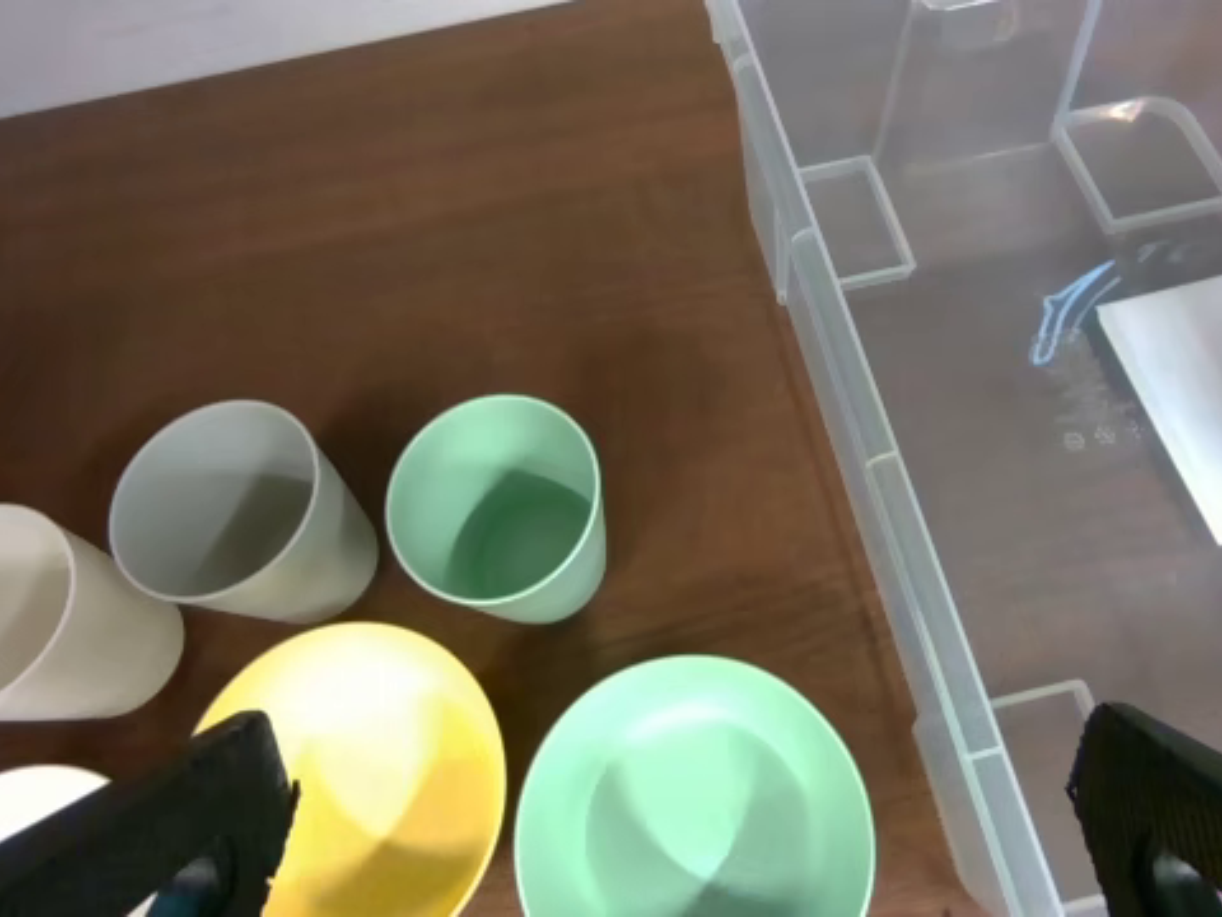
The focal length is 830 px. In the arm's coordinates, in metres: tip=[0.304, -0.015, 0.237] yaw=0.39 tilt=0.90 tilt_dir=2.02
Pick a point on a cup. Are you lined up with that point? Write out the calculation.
Cup: pixel (497, 536)
Going straight down, the gripper lands at: (729, 818)
Offset right in the image ≈ -0.102 m
Offset up in the image ≈ 0.114 m
Image right, in the arm's axes = (cos(yaw), sin(yaw)) = (cos(0.39), sin(0.39)) = (0.925, 0.380)
Image up, in the arm's axes = (-sin(yaw), cos(yaw)) = (-0.380, 0.925)
Move = offset right × image right + offset up × image up = -0.102 × (0.925, 0.380) + 0.114 × (-0.380, 0.925) = (-0.138, 0.067) m
Target = tip + move = (0.304, -0.015) + (-0.138, 0.067) = (0.166, 0.052) m
Length of the move = √((-0.138)² + 0.067²) = 0.153 m
Lined up (within 0.02 m)? 0.153 ≥ 0.02, so no
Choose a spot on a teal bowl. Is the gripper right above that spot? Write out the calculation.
Teal bowl: pixel (696, 816)
Going straight down, the gripper lands at: (729, 818)
Offset right in the image ≈ -0.014 m
Offset up in the image ≈ 0.000 m
Image right, in the arm's axes = (cos(yaw), sin(yaw)) = (cos(0.39), sin(0.39)) = (0.925, 0.380)
Image up, in the arm's axes = (-sin(yaw), cos(yaw)) = (-0.380, 0.925)
Move = offset right × image right + offset up × image up = -0.014 × (0.925, 0.380) + 0.000 × (-0.380, 0.925) = (-0.013, -0.005) m
Target = tip + move = (0.304, -0.015) + (-0.013, -0.005) = (0.291, -0.020) m
Length of the move = √((-0.013)² + (-0.005)²) = 0.014 m
Lined up (within 0.02 m)? 0.014 < 0.02, so yes
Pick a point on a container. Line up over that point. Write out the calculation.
Container: pixel (1070, 182)
Going straight down, the gripper lands at: (729, 818)
Offset right in the image ≈ 0.181 m
Offset up in the image ≈ 0.307 m
Image right, in the arm's axes = (cos(yaw), sin(yaw)) = (cos(0.39), sin(0.39)) = (0.925, 0.380)
Image up, in the arm's axes = (-sin(yaw), cos(yaw)) = (-0.380, 0.925)
Move = offset right × image right + offset up × image up = 0.181 × (0.925, 0.380) + 0.307 × (-0.380, 0.925) = (0.051, 0.353) m
Target = tip + move = (0.304, -0.015) + (0.051, 0.353) = (0.355, 0.338) m
Length of the move = √(0.051² + 0.353²) = 0.357 m
Lined up before the move (within 0.02 m)? 0.357 ≥ 0.02, so no
